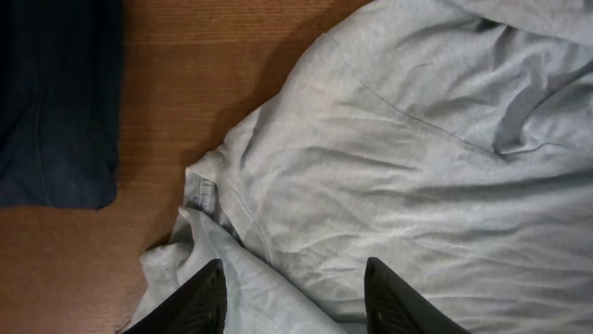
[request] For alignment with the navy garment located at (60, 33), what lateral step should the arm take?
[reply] left 0.139 m
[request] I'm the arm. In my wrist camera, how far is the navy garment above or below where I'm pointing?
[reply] up 0.066 m
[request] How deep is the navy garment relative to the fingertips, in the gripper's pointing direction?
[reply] 0.120 m
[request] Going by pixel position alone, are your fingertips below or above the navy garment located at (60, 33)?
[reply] below
